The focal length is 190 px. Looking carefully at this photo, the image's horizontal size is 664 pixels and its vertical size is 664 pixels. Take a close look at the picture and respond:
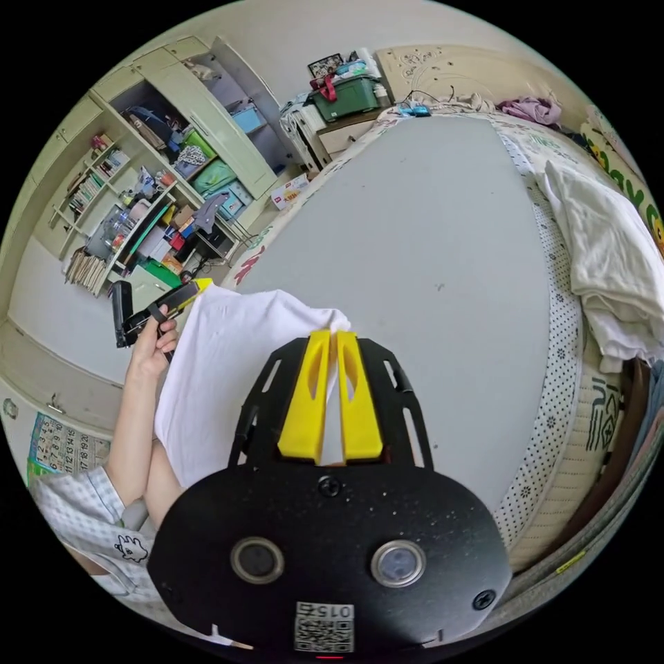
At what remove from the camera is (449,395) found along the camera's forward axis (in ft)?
0.457

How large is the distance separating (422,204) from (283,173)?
8.931 feet

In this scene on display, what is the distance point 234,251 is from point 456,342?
2.222 meters

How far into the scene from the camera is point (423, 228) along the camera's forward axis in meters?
0.224

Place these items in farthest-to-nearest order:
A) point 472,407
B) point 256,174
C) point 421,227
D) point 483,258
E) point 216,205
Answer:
point 256,174, point 216,205, point 421,227, point 483,258, point 472,407

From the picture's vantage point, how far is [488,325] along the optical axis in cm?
14.4

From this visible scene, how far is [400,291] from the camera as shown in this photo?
0.658ft

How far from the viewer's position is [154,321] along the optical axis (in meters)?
0.250

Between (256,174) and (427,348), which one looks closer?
(427,348)

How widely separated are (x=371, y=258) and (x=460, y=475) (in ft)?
0.825

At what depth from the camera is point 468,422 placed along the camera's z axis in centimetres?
12.3

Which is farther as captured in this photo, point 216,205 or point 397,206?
point 216,205

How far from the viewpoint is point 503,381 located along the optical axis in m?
0.122

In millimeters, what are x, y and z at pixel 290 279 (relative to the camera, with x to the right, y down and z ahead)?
(-61, -87, 292)

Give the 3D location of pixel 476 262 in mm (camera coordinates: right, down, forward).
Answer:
(164, -81, 173)

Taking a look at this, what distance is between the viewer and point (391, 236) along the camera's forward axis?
241 millimetres

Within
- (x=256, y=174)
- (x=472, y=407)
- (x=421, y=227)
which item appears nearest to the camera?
(x=472, y=407)

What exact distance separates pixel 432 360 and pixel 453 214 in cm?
21.9

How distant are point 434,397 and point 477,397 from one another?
0.122ft

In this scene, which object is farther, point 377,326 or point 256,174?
point 256,174

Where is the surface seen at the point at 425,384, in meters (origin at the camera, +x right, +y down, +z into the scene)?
(0.082, 0.042, 0.152)

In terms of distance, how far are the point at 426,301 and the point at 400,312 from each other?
3.0 centimetres

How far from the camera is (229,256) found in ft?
5.929
